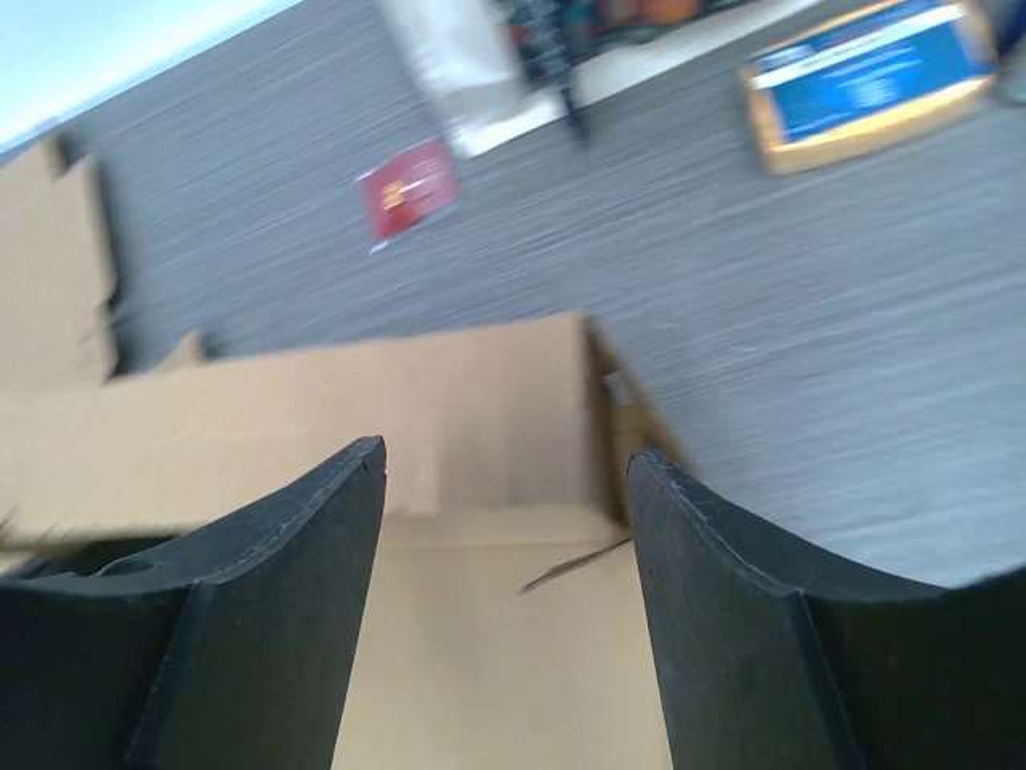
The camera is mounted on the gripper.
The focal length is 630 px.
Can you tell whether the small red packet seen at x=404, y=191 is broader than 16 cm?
No
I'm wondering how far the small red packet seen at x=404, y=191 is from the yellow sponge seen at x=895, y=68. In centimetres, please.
30.8
